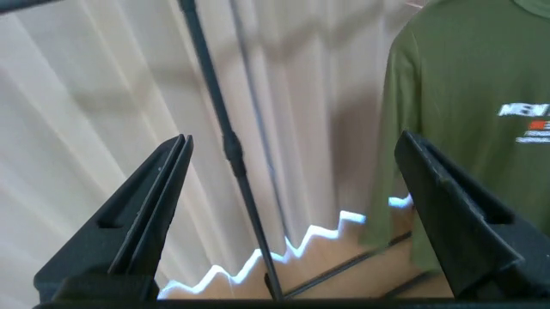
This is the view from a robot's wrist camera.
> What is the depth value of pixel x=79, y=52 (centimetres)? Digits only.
49.9
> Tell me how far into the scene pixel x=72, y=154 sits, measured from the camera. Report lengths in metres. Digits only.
0.602
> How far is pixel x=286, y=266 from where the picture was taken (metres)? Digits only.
1.137
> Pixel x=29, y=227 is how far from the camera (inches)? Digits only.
27.2
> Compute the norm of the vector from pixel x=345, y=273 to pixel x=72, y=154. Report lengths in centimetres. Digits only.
97.4
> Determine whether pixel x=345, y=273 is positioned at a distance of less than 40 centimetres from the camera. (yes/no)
No.
